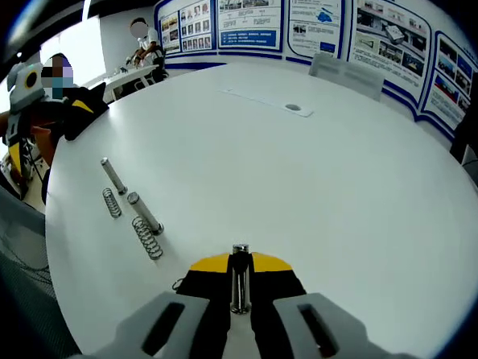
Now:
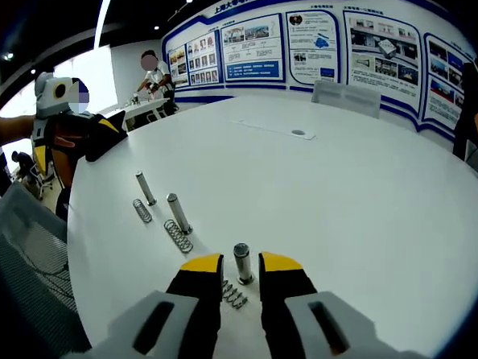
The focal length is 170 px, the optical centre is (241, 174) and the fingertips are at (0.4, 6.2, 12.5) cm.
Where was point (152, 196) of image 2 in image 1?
[122, 184]
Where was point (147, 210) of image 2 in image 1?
[117, 202]
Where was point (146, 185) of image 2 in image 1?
[114, 173]
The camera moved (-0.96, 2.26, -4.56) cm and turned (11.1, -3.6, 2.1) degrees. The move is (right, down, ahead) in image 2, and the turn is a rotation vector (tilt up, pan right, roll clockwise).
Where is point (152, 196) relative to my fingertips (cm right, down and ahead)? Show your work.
Same point in image 1: (122, 184)
Lens distortion: significant, but it mostly cancels in the depth
Corrected for the turn = (122, 184) rotated by (-11.1, 3.6, -2.1) degrees = (135, 221)
Shift in y = 221 - 196 = 25 px
Pixels from centre = 221 - 174 = 47 px
Depth = (focal length * move down - pixels from centre * move ahead) / shift = (170 * 2.26 - 47 * (-4.56)) / 25 = (384.2 - (-214.32)) / 25 = 598.52 / 25 = 23.9 cm
Right of the camera ~ -14.0 cm
Down from the camera ~ 3.4 cm
Offset = (right, down, depth) - fingertips = (-14.0, 3.4, 23.9) - (0.4, 6.2, 12.5) = (-14.4, -2.8, 11.4) cm
Between the fingers? no
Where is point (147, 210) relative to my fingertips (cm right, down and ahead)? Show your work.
Same point in image 1: (117, 202)
Lens distortion: significant, but it mostly cancels in the depth
Corrected for the turn = (117, 202) rotated by (-11.1, 3.6, -2.1) degrees = (128, 240)
Shift in y = 240 - 210 = 30 px
Pixels from centre = 240 - 174 = 66 px
Depth = (focal length * move down - pixels from centre * move ahead) / shift = (170 * 2.26 - 66 * (-4.56)) / 30 = (384.2 - (-300.96)) / 30 = 685.16 / 30 = 22.8 cm
Right of the camera ~ -14.5 cm
Down from the camera ~ 5.6 cm
Offset = (right, down, depth) - fingertips = (-14.5, 5.6, 22.8) - (0.4, 6.2, 12.5) = (-14.9, -0.6, 10.3) cm
Between the fingers? no
